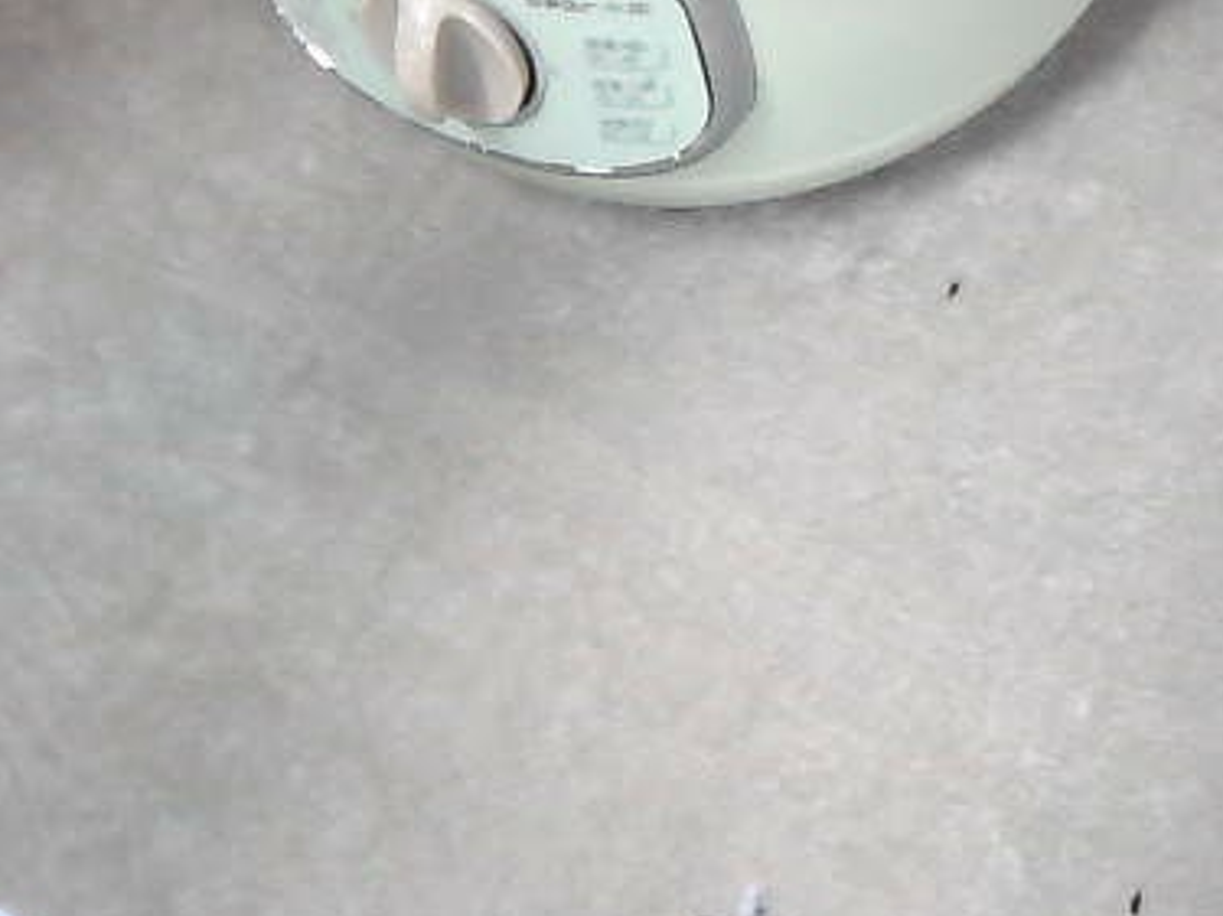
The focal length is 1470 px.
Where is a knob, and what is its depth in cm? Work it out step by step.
Pixel: (461, 63)
Edges: (396, 79), (498, 15)
Apparent size = sqrt((498 - 396)**2 + (79 - 15)**2) = 120 px
Real size ~ 2.6 cm
Distance = focal length * real size / apparent size = 1470 * 2.6 / 120 = 31.9 cm
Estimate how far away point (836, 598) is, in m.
0.37
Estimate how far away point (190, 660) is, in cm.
37.7
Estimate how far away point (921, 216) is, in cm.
39.3
